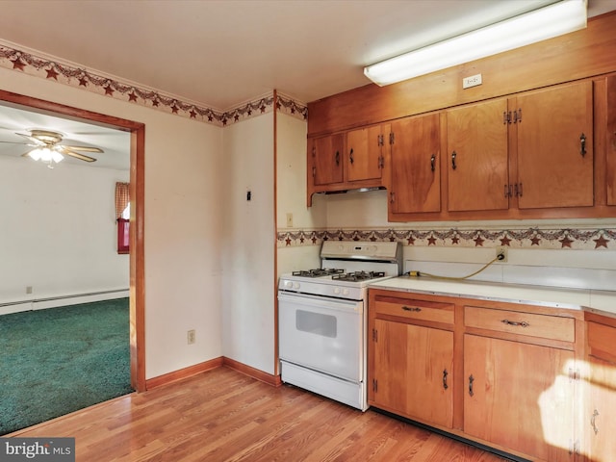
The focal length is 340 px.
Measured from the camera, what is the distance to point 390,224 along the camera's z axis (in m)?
2.85

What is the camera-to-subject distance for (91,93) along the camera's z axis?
2.40m

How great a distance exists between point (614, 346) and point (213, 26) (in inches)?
97.8

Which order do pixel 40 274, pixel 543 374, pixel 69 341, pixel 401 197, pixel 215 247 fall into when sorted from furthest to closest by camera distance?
pixel 40 274 > pixel 69 341 > pixel 215 247 > pixel 401 197 > pixel 543 374

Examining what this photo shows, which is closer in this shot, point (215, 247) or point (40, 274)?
point (215, 247)

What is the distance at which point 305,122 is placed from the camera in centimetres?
301

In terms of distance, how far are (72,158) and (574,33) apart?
640 centimetres

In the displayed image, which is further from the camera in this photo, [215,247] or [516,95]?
[215,247]

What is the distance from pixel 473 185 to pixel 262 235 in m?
1.62

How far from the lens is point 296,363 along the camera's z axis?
264 centimetres

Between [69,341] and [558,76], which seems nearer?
[558,76]

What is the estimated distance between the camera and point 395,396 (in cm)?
219

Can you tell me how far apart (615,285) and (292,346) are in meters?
2.10

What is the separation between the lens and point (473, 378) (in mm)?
1896

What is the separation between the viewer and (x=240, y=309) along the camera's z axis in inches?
120

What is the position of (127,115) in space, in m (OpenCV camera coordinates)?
(-1.38, -0.88, 2.59)

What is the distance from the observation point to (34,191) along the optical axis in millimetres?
5441

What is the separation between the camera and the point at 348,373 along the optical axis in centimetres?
234

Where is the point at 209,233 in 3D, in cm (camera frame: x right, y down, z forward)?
(-90, 2, 311)

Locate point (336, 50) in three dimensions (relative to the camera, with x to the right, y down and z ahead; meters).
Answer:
(0.18, -1.12, 2.12)

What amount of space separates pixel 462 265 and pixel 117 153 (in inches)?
196

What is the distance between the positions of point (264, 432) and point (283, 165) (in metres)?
1.93

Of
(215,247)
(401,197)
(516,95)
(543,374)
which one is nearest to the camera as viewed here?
(543,374)
